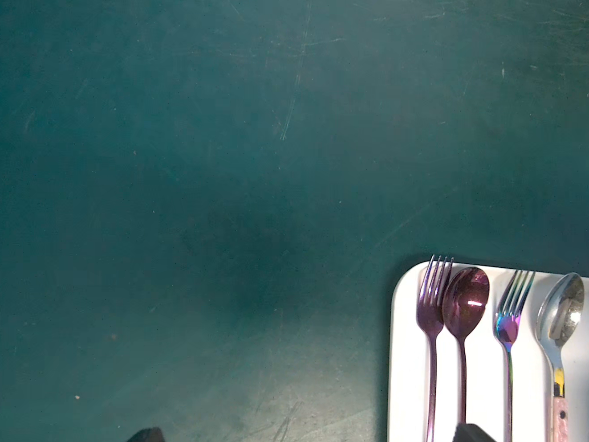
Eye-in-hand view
1. Teleop check — nudging the hand 6 cm forward, would it still be short of the silver spoon at (560, 313)? Yes or no?
Yes
2. How far from the tips of my gripper is the purple fork at (429, 304)?
Approx. 17.7 cm
3. For the next grasp on the silver spoon at (560, 313), shift left or shift right?
Right
4. From the tips of the fingers, how far forward along the approach axis is the white tray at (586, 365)?
Approx. 13.4 cm
5. How far must I translate sideways so my jaws align with the white tray?
Right: 24.8 cm
